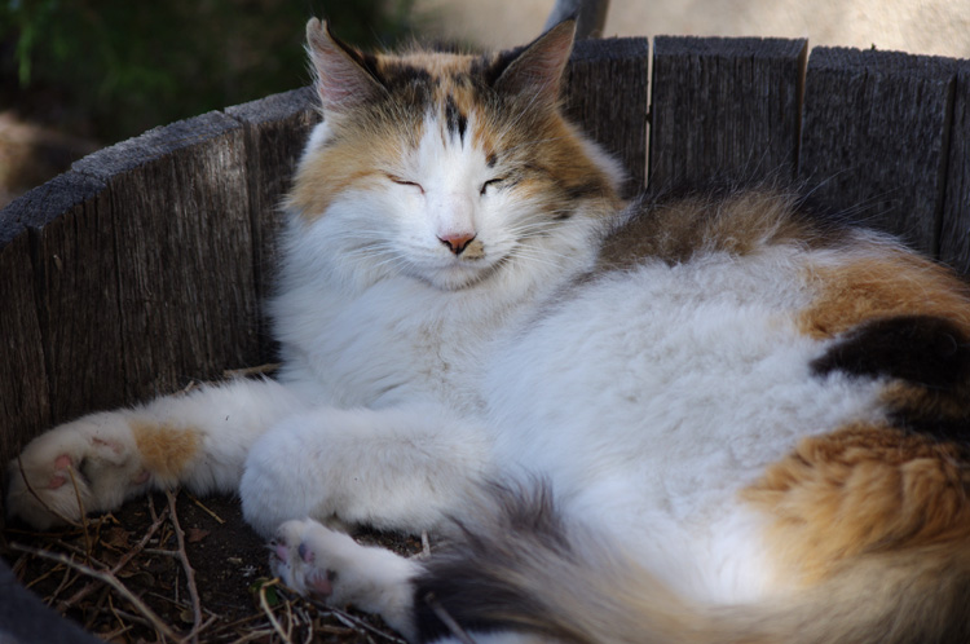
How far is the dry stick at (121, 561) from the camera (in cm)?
112.0
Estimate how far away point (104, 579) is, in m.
1.047
